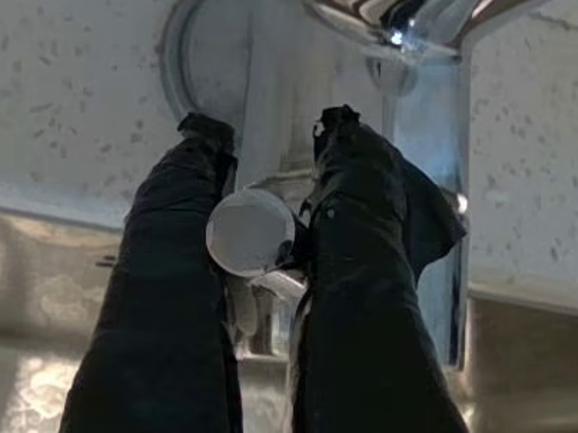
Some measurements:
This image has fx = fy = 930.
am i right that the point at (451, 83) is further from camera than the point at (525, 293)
Nope.

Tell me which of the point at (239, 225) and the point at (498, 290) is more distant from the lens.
The point at (498, 290) lies farther out.

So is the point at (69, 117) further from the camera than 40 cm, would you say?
Nope.

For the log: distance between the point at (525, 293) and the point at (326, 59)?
Roughly 13.4 cm.

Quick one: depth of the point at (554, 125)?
The camera is 28.1 cm from the point at (554, 125).

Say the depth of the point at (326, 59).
16.0 cm.

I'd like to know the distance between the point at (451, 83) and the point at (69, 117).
Estimated: 9.4 cm.

